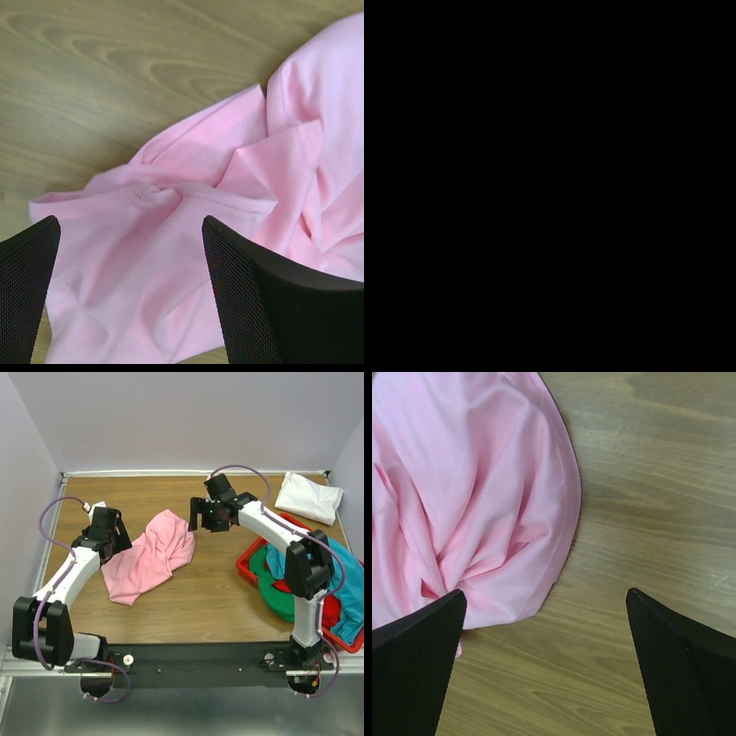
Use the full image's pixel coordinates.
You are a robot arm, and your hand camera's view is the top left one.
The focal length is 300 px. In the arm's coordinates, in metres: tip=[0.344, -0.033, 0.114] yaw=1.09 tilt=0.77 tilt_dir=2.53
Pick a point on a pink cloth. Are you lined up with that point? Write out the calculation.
Pink cloth: at (147, 258)
Where the gripper would land if lowered vertically: (119, 196)
Gap right in the image ≈ 0.017 m
Gap up in the image ≈ -0.040 m
Image right, in the arm's axes = (cos(yaw), sin(yaw)) = (cos(1.09), sin(1.09)) = (0.462, 0.887)
Image up, in the arm's axes = (-sin(yaw), cos(yaw)) = (-0.887, 0.462)
Move = gap right × image right + gap up × image up = 0.017 × (0.462, 0.887) + (-0.040) × (-0.887, 0.462) = (0.043, -0.003) m
Target = tip + move = (0.344, -0.033) + (0.043, -0.003) = (0.387, -0.036) m
Length of the move = √(0.043² + (-0.003)²) = 0.043 m
Lined up (within 0.02 m)? 0.043 ≥ 0.02, so no
